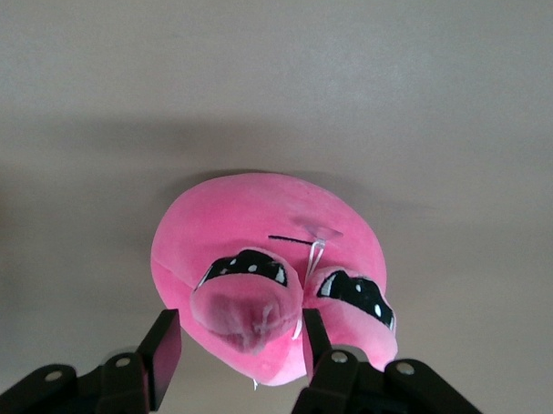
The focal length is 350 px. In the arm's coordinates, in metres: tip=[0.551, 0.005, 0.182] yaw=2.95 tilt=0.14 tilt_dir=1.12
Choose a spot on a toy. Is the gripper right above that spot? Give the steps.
Toy: at (252, 247)
Where the gripper would land: (240, 325)
Gap right in the image ≈ 0.003 m
Gap up in the image ≈ 0.020 m
Image right, in the arm's axes = (cos(yaw), sin(yaw)) = (cos(2.95), sin(2.95)) = (-0.982, 0.190)
Image up, in the arm's axes = (-sin(yaw), cos(yaw)) = (-0.190, -0.982)
Move = gap right · image right + gap up · image up = 0.003 · (-0.982, 0.190) + 0.020 · (-0.190, -0.982) = (-0.007, -0.019) m
New position = tip + move = (0.551, 0.005) + (-0.007, -0.019) = (0.544, -0.014) m
Distance to move = √((-0.007)² + (-0.019)²) = 0.02025 m
Lined up (within 0.02 m)? 0.02025 ≥ 0.02, so no
